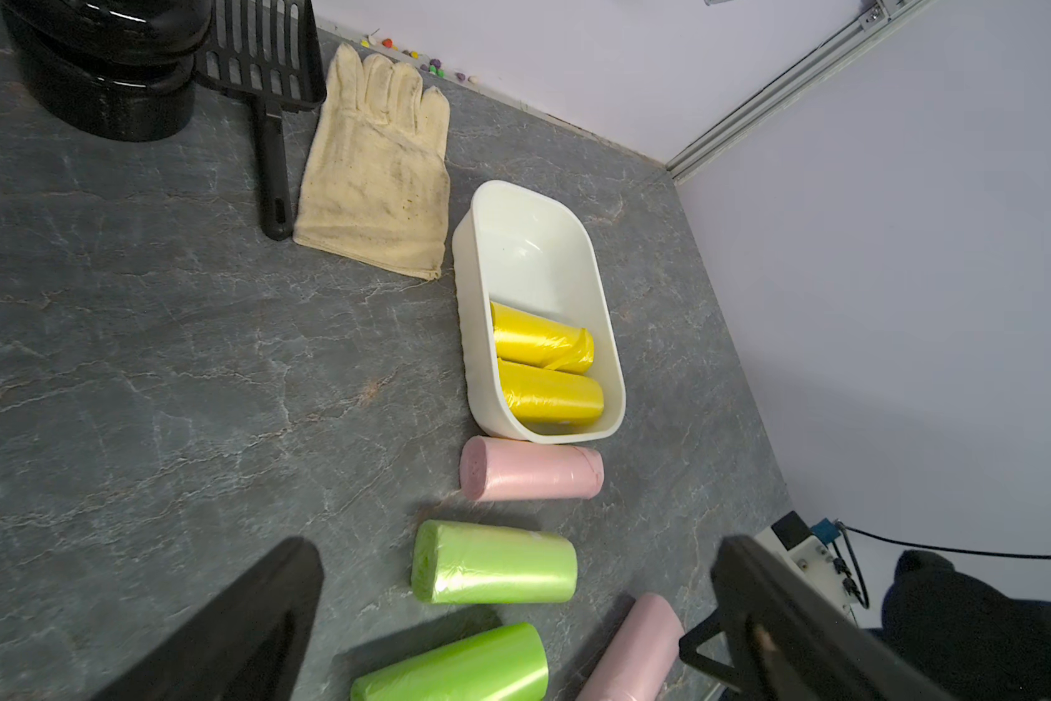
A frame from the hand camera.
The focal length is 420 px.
Q: Teleop here, how wide is the stained beige cloth so I can set the jaws (centimeters)? Just the number.
A: 13.5
Q: real length of the green roll at (x=477, y=564) (centimeters)? Just the number.
A: 13.2
Q: Do you think the stained beige cloth or the pink trash-bag roll at (x=506, y=470) is closer to the camera?
A: pink trash-bag roll
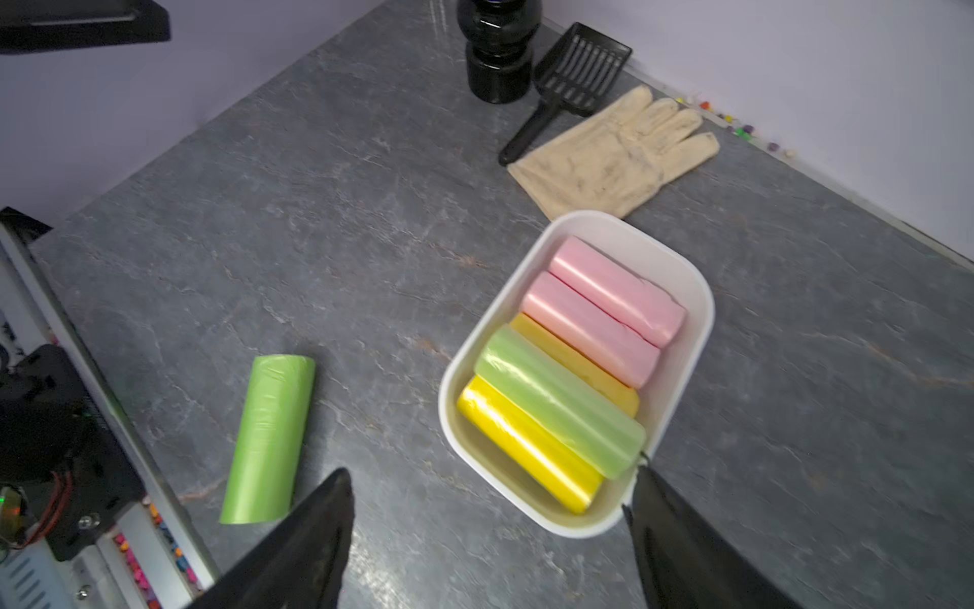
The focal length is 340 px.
Q: Teleop here, how wide is the pink roll at (x=553, y=303) so I can set the jaws (centimeters)? Just the number.
A: 4.2
Q: real length of the pink roll at (x=553, y=303) (centimeters)? Just the number.
A: 12.6
Q: Do you think the yellow roll at (x=569, y=478) or the pink roll at (x=553, y=303) is closer to the camera?
A: yellow roll
